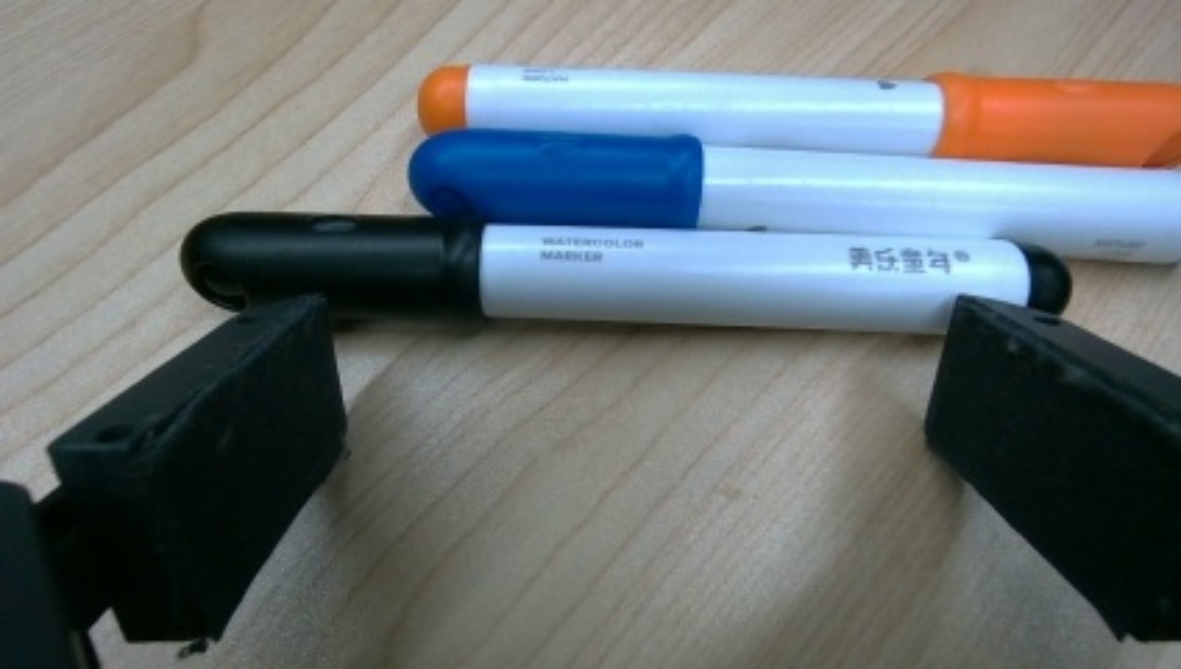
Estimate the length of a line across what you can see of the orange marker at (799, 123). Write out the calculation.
Physical size ≈ 1.2 cm
Opposite edges: (798, 149), (801, 79)
Apparent size = √((801 − 798)² + (149 − 79)²) = 70 px
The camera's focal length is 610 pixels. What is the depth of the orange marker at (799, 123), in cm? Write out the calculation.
Distance = focal length × physical size ÷ apparent size = 610 × 1.2 ÷ 70 = 10.5 cm
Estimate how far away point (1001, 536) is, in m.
0.090
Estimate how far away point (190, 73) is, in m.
0.122
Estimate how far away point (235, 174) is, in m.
0.113
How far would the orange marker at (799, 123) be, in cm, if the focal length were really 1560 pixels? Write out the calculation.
Distance = focal length × physical size ÷ apparent size = 1560 × 1.2 ÷ 70 = 26.7 cm
